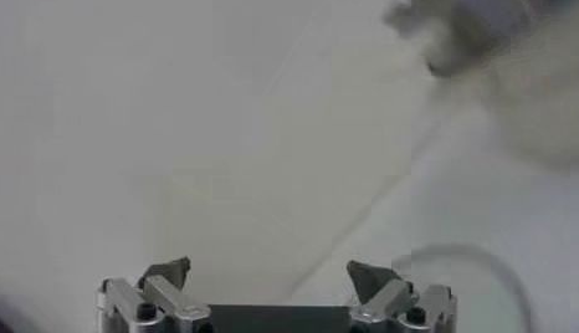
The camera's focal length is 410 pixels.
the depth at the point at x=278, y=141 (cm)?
Around 69.3 cm.
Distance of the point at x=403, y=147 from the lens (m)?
The point at x=403, y=147 sits about 0.707 m away.
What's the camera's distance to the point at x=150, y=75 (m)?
0.667 m.
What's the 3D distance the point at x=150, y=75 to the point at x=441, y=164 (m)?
About 0.480 m apart.
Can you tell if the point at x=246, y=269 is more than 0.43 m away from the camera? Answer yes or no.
Yes.
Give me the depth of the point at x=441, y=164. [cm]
The depth is 61.6 cm.
